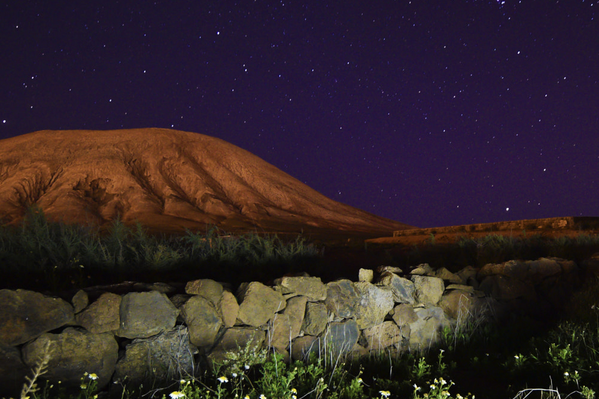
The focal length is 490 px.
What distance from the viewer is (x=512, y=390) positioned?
369cm

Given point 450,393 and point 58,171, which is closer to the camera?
point 450,393

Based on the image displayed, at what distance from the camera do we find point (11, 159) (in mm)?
38805

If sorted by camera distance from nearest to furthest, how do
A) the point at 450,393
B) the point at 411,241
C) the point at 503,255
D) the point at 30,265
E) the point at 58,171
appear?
the point at 450,393 < the point at 30,265 < the point at 503,255 < the point at 411,241 < the point at 58,171

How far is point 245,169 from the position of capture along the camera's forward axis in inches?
1650

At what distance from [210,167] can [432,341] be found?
36.5m

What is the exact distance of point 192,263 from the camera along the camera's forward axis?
544cm

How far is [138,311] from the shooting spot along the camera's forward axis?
4.16 m

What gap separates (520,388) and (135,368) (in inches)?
123

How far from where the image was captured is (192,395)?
357cm

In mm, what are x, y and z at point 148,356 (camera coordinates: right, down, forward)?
(-1134, 1265, 4155)

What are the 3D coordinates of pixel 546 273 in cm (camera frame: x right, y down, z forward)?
(327, 96, 591)

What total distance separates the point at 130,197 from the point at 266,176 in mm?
11521

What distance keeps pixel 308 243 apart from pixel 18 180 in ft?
106

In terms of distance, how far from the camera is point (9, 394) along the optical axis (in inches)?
149

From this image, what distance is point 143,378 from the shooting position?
4102 mm

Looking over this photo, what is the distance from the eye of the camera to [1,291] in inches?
153

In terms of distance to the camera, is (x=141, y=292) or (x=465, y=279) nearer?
(x=141, y=292)

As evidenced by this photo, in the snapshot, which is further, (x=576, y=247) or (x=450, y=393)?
(x=576, y=247)

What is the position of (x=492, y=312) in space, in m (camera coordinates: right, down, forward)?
(2.35, 1.38, 5.55)

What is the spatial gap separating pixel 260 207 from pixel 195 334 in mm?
31251

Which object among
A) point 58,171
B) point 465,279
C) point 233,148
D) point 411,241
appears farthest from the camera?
point 233,148

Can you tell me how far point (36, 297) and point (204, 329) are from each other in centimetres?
118
